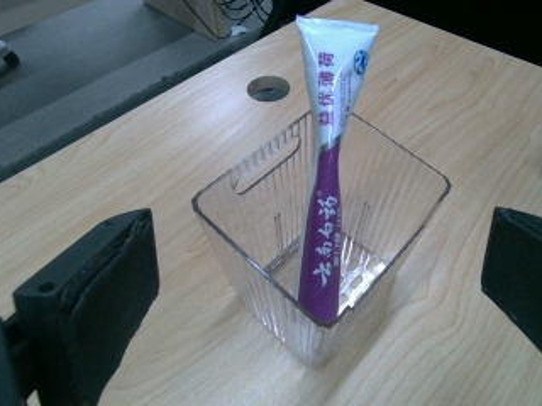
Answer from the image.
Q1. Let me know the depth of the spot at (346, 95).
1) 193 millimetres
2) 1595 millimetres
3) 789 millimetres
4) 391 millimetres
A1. 1

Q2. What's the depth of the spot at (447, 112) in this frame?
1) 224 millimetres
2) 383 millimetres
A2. 2

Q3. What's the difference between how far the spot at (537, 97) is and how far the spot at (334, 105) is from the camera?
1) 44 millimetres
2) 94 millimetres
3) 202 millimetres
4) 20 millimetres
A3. 3

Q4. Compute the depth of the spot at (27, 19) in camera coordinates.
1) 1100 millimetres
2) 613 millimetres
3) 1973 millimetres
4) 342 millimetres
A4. 1

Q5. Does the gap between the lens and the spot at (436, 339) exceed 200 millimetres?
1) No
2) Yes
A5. 2

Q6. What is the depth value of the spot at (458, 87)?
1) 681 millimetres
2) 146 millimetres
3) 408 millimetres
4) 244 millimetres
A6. 3

